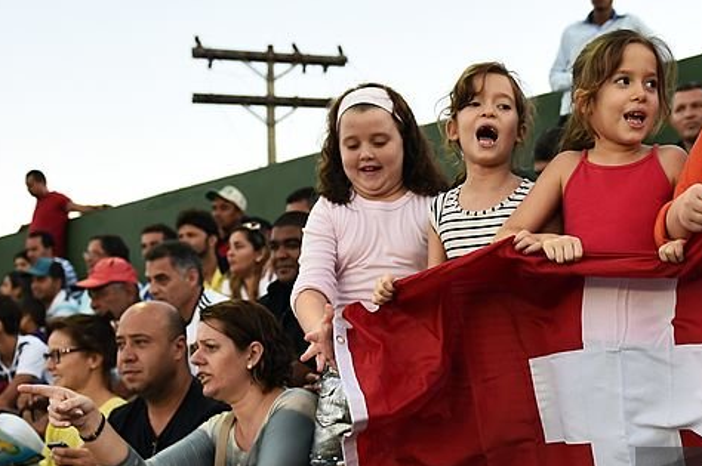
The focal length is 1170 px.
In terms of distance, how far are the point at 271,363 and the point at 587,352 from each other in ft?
3.54

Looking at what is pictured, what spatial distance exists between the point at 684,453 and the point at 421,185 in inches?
57.5

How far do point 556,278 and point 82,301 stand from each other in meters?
6.91

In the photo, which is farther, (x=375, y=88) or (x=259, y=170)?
(x=259, y=170)

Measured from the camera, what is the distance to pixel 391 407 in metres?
3.05

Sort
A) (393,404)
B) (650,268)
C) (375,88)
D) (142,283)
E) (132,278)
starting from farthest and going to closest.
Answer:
(142,283)
(132,278)
(375,88)
(393,404)
(650,268)

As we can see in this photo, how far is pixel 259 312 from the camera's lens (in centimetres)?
350

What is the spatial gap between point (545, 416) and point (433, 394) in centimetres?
33

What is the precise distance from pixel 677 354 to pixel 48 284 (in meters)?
8.06

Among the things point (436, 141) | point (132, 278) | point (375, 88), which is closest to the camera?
point (375, 88)

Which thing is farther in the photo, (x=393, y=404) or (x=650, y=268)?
(x=393, y=404)

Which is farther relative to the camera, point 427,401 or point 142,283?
point 142,283

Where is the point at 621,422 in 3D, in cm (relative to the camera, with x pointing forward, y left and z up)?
(262, -62, -43)

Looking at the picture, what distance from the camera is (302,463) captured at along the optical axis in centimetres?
321

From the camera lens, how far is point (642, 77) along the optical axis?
9.26ft

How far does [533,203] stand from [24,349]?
504cm

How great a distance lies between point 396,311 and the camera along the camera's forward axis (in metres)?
3.12

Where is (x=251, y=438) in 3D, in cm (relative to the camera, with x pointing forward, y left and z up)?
(339, 29, -59)

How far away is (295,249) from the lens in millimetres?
5384

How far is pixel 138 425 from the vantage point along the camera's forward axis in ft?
12.9

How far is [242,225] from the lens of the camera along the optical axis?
7461 millimetres

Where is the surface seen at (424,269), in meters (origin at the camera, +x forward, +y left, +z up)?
(3.36, -0.21, -0.11)

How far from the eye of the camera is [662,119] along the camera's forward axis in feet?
9.52
